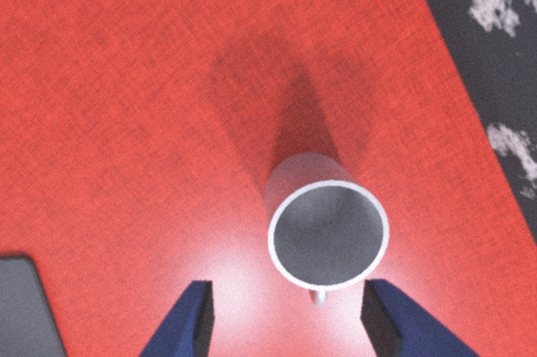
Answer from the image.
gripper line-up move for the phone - 261 mm left and 147 mm down.
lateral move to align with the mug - 49 mm right.
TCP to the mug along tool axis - 189 mm.
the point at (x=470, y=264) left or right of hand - Right.
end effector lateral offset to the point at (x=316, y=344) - 54 mm right.
